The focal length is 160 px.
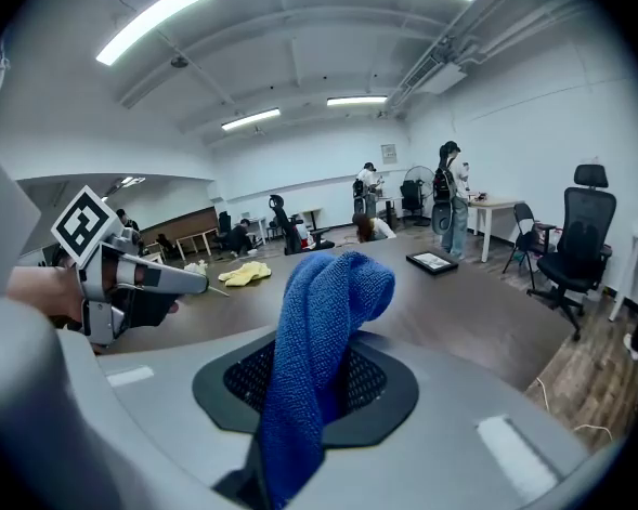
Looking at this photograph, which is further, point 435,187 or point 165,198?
point 165,198

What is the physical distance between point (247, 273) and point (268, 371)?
0.613 meters

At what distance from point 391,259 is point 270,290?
46.4 centimetres

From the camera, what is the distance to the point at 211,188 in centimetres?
390.7

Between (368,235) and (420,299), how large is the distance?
6.032 ft

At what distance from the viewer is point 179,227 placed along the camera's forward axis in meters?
3.862

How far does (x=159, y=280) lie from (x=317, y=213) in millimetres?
4356

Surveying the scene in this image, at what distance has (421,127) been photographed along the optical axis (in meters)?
2.959

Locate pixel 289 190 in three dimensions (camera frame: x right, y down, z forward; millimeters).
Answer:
(-770, -1726, 4101)

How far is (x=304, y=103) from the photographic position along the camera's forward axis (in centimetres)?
278.3

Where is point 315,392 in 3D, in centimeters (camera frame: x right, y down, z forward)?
(-0.1, 7.5, 7.5)

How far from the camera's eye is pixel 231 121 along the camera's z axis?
2342 mm

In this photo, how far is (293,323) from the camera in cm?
7.8

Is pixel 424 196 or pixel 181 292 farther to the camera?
pixel 424 196

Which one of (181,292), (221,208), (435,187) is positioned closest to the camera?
(181,292)

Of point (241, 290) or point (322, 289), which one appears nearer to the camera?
point (322, 289)

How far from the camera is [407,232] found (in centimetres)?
334.9

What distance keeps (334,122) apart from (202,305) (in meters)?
4.821

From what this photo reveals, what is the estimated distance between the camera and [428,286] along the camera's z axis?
41.3 cm

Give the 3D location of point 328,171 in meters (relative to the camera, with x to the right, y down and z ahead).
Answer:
(0.270, -2.181, 3.980)

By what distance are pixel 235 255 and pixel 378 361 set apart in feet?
13.840

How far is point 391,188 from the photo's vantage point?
13.605 feet

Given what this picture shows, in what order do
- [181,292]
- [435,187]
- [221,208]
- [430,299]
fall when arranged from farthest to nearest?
[221,208] → [435,187] → [430,299] → [181,292]
